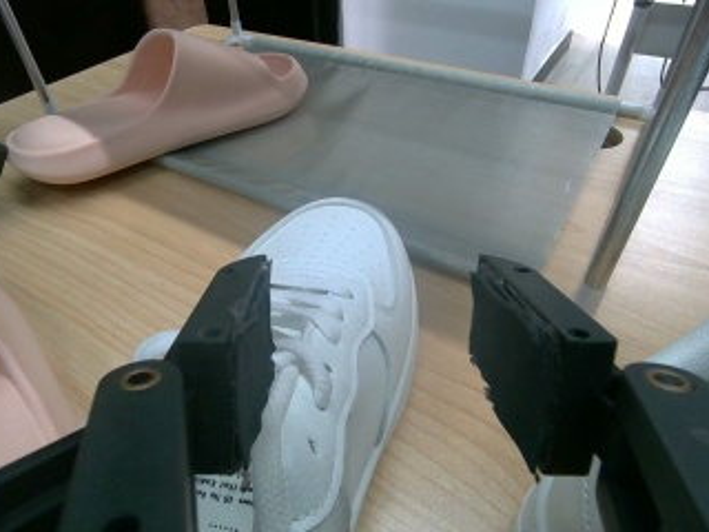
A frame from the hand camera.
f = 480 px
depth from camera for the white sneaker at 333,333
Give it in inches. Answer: The white sneaker at 333,333 sits about 6.2 inches away.
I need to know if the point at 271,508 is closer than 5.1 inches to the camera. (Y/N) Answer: Y
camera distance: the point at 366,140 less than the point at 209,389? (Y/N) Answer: N
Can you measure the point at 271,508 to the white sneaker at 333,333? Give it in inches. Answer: Looks like 3.2 inches.
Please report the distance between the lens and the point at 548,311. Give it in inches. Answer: Roughly 3.1 inches.
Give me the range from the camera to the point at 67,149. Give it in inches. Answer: Maybe 13.4 inches.
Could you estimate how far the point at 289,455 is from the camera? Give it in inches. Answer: About 3.9 inches.
